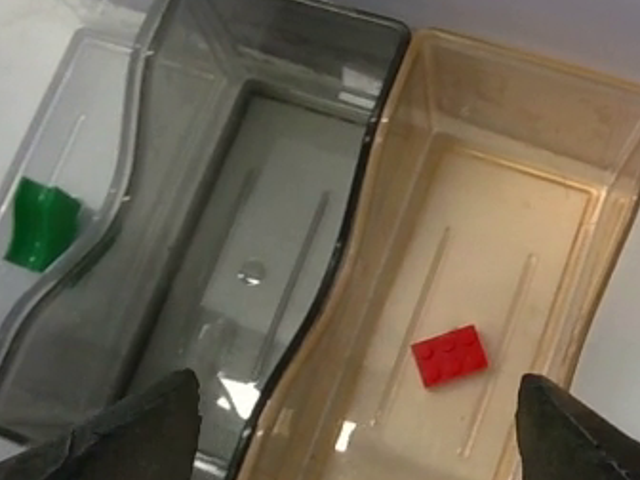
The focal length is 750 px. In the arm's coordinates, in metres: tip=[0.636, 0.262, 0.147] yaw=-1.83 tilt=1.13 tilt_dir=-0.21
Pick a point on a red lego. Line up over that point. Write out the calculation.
Red lego: pixel (452, 355)
Where the gripper would land: (403, 437)
Gap right in the picture ≈ 0.019 m
Gap up in the picture ≈ 0.028 m
Picture right, in the arm's axes = (cos(yaw), sin(yaw)) = (cos(-1.83), sin(-1.83)) = (-0.256, -0.967)
Picture up, in the arm's axes = (-sin(yaw), cos(yaw)) = (0.967, -0.256)
Move = gap right * picture right + gap up * picture up = 0.019 * (-0.256, -0.967) + 0.028 * (0.967, -0.256) = (0.022, -0.026) m
Goal = tip + move = (0.636, 0.262) + (0.022, -0.026) = (0.658, 0.236) m
Distance to move = sqrt(0.022^2 + (-0.026)^2) = 0.034 m
Lined up already (within 0.02 m)? 0.034 >= 0.02, so no
